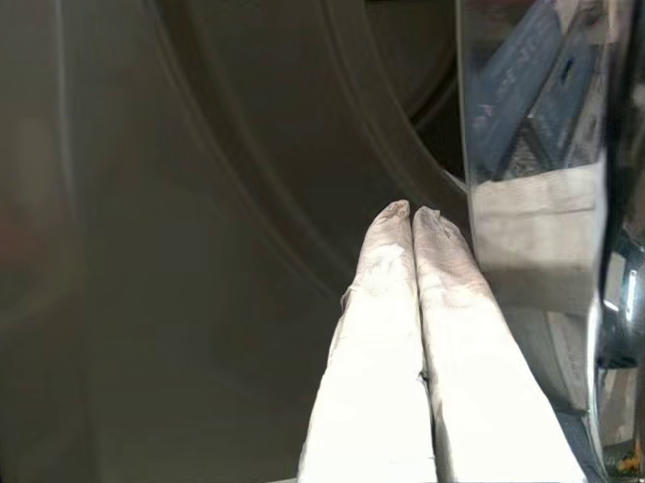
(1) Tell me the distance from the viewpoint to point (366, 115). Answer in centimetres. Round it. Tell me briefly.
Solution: Estimated at 23 cm.
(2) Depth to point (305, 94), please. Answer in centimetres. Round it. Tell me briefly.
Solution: Looks like 21 cm.
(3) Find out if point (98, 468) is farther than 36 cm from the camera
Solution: no
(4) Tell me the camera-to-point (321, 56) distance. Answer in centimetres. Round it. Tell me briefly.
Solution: About 21 cm.
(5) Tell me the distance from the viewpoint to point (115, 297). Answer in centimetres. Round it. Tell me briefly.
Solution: I'd say 21 cm.
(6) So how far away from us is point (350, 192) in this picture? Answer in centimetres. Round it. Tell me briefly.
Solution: The camera is 23 cm from point (350, 192).
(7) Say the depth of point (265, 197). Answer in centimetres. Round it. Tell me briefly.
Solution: 22 cm or so.
